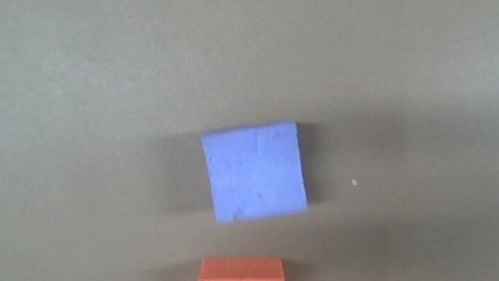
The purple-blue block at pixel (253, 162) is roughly 6 cm across.
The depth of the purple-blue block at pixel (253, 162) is 37 cm.
